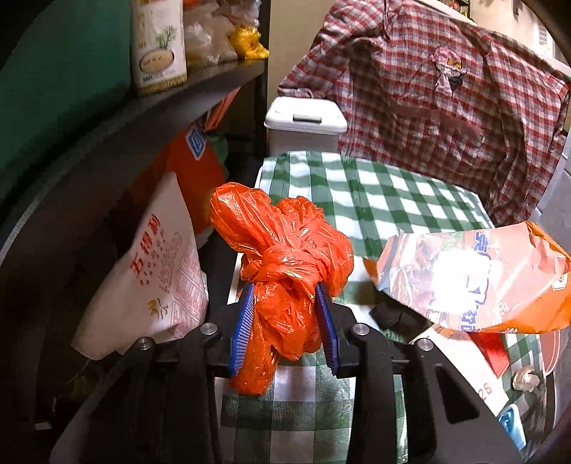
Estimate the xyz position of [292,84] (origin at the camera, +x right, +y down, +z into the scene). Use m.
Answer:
(0.019, -0.436, 0.541)

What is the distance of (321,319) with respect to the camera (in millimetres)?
96

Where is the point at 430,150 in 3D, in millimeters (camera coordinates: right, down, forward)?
(450, -258, 544)

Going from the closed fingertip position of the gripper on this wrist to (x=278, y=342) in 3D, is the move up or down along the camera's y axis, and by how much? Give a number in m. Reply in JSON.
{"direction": "down", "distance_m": 0.024}

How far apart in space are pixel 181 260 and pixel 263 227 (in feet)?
0.694

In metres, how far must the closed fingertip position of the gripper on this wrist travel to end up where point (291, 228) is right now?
0.038

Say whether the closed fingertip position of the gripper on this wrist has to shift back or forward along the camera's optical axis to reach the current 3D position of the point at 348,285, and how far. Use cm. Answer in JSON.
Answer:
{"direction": "forward", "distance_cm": 7.5}

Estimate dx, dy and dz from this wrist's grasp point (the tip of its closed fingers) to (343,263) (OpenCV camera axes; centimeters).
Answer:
(3.5, -1.6, 0.1)

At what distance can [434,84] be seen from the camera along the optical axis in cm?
41.3

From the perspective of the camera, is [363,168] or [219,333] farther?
[363,168]

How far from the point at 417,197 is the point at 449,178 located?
411mm

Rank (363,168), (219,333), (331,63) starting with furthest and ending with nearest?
(331,63) > (363,168) > (219,333)

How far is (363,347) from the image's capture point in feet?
0.218

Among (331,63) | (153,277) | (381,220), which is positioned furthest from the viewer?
(331,63)

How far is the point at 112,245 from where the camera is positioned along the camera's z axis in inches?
6.56

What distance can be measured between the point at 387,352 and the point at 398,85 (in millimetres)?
684

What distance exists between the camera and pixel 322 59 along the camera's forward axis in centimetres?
46.2

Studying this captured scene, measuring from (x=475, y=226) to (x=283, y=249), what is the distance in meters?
0.374

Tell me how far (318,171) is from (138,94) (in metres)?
0.273

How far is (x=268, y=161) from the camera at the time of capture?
0.338 m

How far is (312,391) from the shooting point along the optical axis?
5.43 inches

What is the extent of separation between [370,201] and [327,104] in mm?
401

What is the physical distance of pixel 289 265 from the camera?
0.117 meters

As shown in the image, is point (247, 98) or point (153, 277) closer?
point (153, 277)

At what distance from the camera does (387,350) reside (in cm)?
6.2

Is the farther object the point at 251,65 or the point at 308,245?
the point at 251,65

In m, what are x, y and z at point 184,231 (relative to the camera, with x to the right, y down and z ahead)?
(-0.151, -0.002, 0.302)
